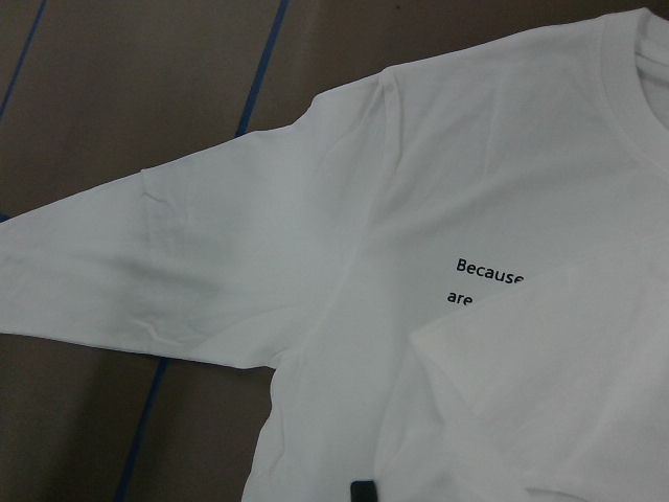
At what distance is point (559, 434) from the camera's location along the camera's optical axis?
291mm

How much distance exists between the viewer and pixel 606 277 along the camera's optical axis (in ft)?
0.987

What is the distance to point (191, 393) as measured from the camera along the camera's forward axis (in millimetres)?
415

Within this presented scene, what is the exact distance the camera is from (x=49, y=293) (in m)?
0.516

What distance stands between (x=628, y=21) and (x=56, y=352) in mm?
576

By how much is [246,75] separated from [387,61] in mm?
142

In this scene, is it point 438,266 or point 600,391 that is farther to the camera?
point 438,266

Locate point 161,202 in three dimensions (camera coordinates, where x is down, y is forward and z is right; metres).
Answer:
(-0.046, 0.474, -0.171)

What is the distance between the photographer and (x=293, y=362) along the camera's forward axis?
38.0 centimetres

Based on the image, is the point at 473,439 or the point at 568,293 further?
the point at 568,293

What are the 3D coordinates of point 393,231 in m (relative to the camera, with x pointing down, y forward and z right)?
(-0.014, 0.367, 0.044)

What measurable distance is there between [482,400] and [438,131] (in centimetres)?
19.6

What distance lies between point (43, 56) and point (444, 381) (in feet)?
2.069

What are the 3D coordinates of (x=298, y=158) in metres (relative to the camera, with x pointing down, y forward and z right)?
(-0.078, 0.416, -0.032)

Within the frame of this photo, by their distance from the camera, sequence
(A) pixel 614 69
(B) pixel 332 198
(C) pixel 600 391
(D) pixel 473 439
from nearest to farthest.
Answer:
(D) pixel 473 439, (C) pixel 600 391, (A) pixel 614 69, (B) pixel 332 198

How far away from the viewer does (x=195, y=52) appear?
0.496 metres

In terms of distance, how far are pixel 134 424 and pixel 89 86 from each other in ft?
1.256

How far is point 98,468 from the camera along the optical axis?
442mm

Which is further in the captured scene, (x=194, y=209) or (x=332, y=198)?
(x=194, y=209)

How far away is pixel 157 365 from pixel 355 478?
0.209 meters

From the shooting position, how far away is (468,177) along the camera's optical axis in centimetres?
35.1

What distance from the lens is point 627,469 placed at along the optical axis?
276 mm

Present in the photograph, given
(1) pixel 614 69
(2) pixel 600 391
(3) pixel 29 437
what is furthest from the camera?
(3) pixel 29 437
